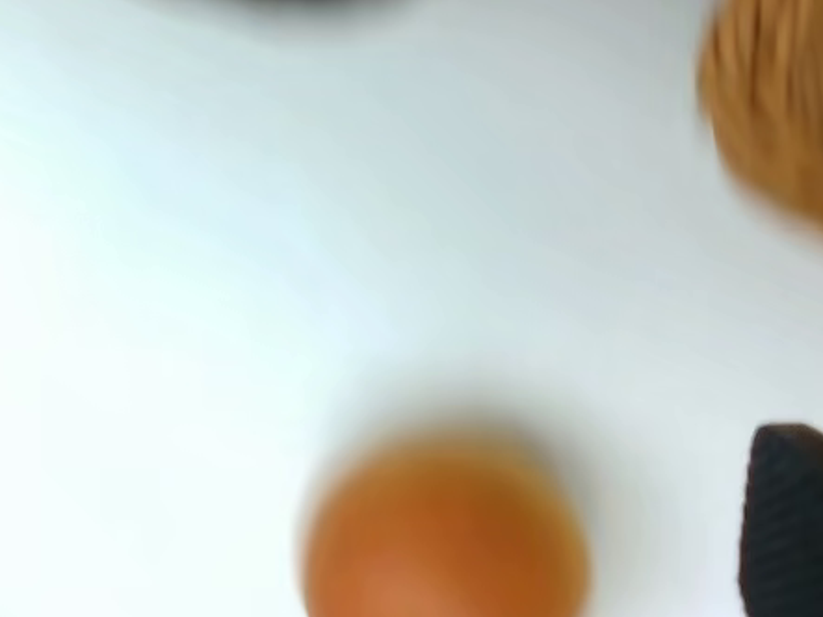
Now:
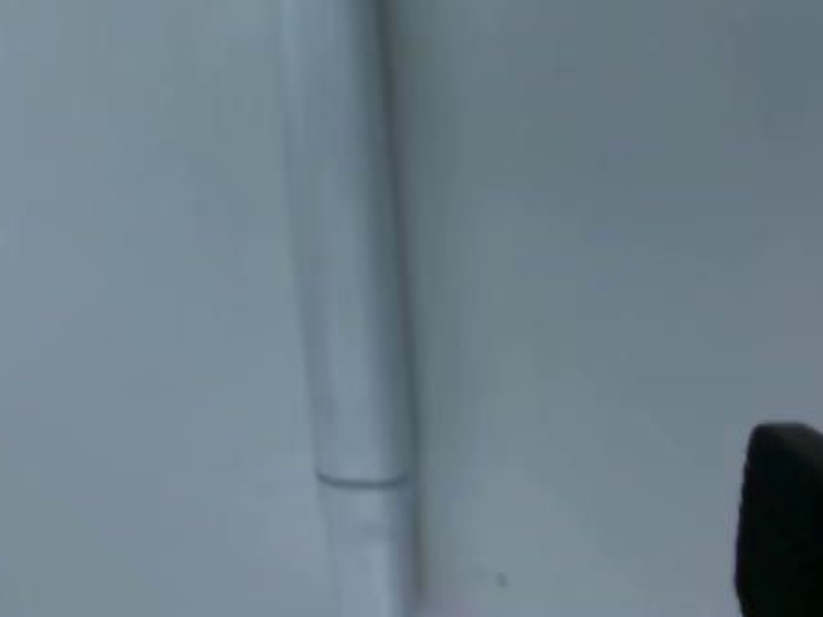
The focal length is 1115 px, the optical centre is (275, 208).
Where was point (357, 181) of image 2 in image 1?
out of view
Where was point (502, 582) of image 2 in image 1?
out of view
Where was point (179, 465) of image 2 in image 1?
out of view
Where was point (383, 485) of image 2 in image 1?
out of view
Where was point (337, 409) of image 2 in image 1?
out of view
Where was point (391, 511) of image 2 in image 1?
out of view
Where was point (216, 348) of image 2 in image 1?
out of view
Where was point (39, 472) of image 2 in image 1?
out of view
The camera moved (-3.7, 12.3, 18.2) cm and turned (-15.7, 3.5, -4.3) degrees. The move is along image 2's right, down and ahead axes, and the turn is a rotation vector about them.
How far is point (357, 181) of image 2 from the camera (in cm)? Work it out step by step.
Same point in image 1: out of view, so can't triangulate
Depth by eye ≈ 17.7 cm
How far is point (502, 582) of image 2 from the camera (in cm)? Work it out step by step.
Same point in image 1: out of view, so can't triangulate
Depth by eye ≈ 20.5 cm
